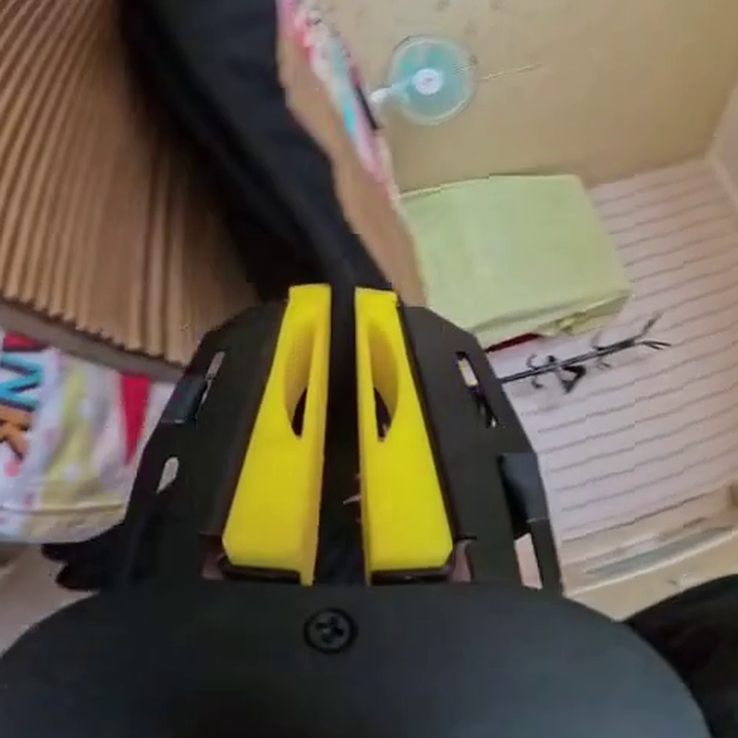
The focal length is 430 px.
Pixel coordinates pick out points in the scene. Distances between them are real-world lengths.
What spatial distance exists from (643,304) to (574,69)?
181.2 centimetres

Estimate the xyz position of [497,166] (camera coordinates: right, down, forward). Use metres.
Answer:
(0.944, -1.422, 2.780)

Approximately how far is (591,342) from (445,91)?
2.144 m

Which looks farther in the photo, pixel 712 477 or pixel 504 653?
pixel 712 477

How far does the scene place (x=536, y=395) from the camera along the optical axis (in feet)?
9.985

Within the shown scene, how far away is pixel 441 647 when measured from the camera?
0.052 meters

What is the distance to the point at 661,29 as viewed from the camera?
1.646m

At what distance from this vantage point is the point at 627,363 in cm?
288.6

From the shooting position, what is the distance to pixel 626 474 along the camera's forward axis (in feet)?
9.128

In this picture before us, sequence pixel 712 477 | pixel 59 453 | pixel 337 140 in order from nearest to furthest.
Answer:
pixel 59 453, pixel 337 140, pixel 712 477

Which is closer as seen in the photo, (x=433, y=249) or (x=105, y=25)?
(x=105, y=25)

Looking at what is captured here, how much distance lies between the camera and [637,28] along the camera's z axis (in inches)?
64.84

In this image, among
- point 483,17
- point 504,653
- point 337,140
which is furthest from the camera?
point 483,17

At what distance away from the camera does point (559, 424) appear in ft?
9.791

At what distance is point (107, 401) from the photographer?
0.218m

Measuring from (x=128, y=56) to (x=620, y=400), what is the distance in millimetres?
3355

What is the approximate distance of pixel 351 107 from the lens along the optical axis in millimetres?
1396

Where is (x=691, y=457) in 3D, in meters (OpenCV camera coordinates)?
(2.338, 0.731, 2.637)

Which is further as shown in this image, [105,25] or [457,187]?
[457,187]

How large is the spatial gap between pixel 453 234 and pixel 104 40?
2.811 meters

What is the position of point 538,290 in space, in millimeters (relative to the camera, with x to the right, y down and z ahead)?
(1112, -483, 2662)

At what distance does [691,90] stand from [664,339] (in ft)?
6.051

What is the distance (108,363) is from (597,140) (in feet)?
11.124
